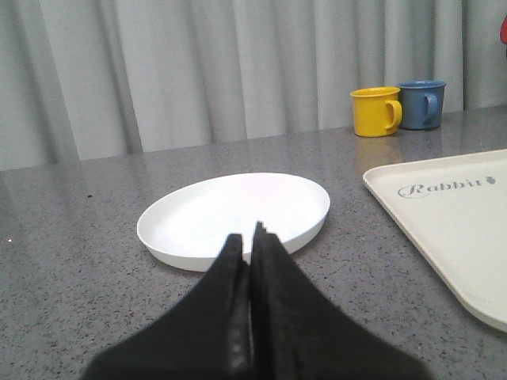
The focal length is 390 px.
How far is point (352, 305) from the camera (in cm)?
25.1
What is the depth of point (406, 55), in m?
0.68
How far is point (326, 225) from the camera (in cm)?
36.3
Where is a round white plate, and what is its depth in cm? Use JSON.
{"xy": [238, 214], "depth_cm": 41.0}
